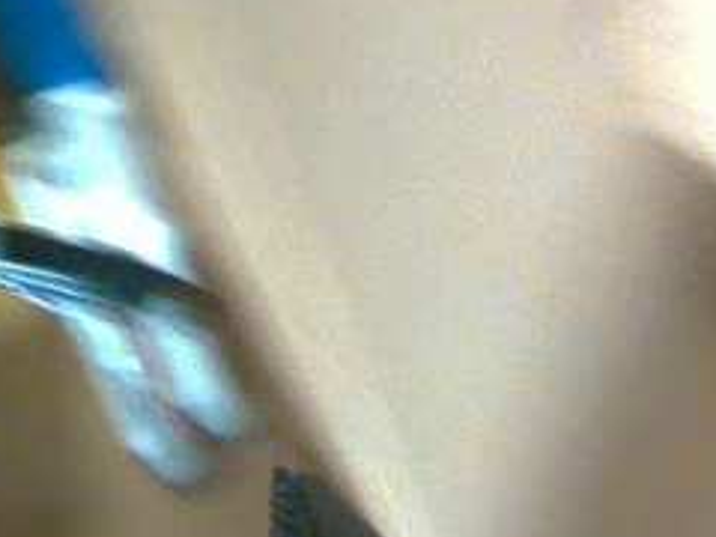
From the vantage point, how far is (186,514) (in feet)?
0.980

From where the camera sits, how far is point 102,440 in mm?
280

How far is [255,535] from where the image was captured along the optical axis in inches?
12.20

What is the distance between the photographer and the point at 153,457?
11.31 inches

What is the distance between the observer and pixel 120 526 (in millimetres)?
291

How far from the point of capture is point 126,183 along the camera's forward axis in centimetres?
25.5

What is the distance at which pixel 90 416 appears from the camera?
27.6 cm

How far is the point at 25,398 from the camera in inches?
10.48

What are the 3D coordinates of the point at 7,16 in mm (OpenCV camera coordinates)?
(-88, -64, 231)

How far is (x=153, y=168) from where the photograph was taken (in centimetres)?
25.8
